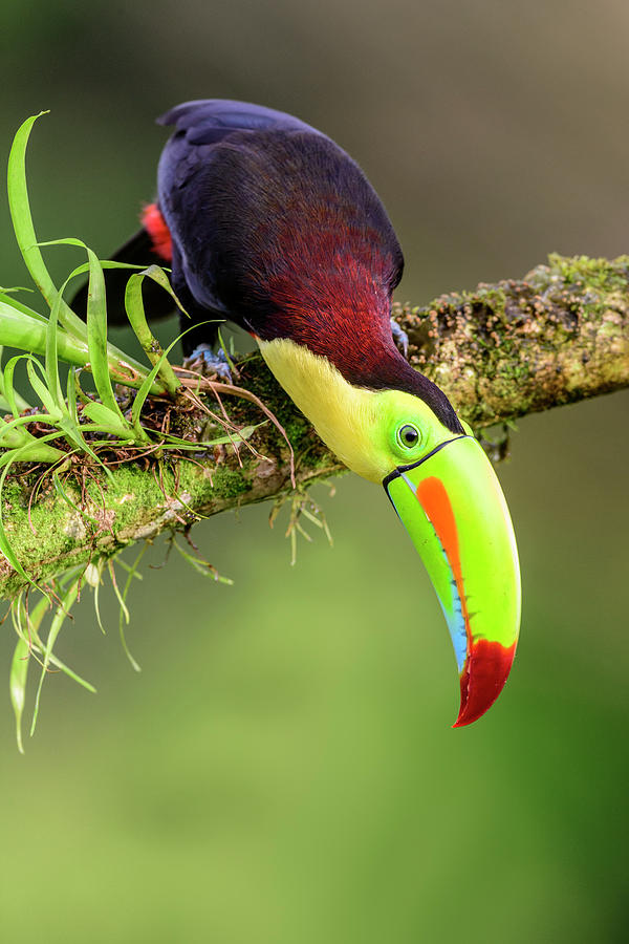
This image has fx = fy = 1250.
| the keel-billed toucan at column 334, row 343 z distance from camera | 59.2 centimetres. |
